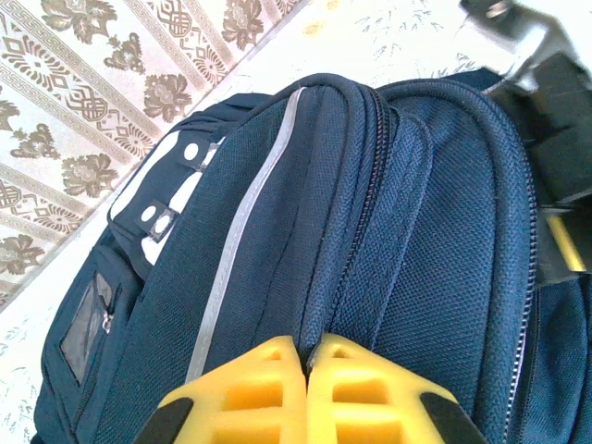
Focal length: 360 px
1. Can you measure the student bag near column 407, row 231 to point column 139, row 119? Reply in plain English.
It's about 44.2 cm.
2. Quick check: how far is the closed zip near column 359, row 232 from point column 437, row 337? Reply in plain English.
Roughly 3.5 cm in a straight line.
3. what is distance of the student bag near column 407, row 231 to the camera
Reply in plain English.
The depth is 10.8 cm.
